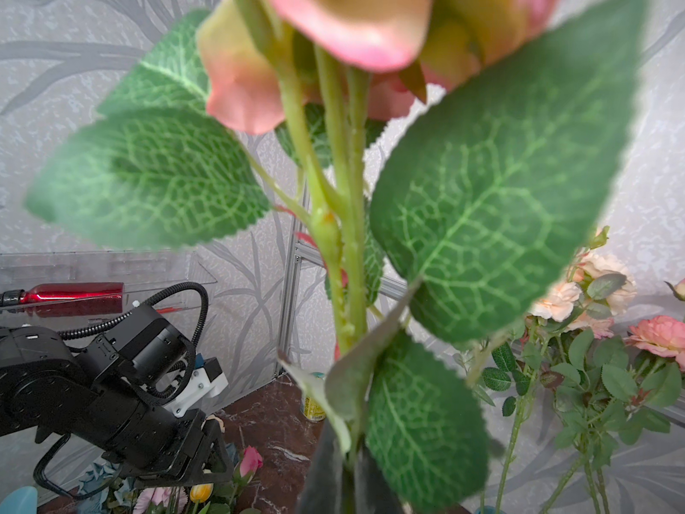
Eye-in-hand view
In this photo, of the point at x=117, y=488 and the point at x=20, y=348, the one closer to the camera is the point at x=20, y=348.
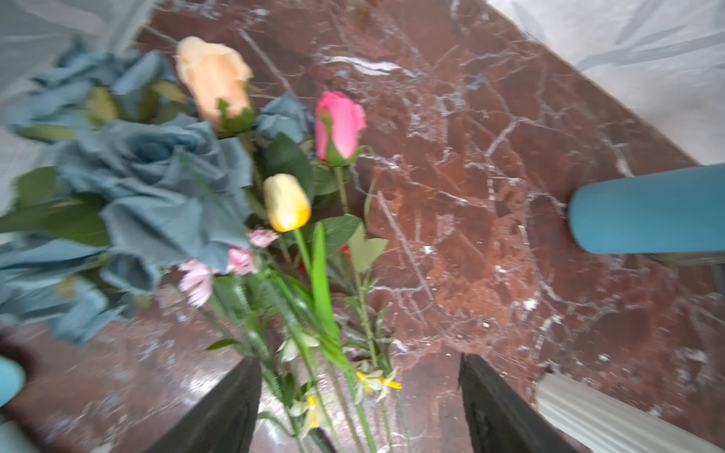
In this photo, of the point at x=441, y=65 and the point at x=102, y=81, the one closer to the camera is the point at x=102, y=81.
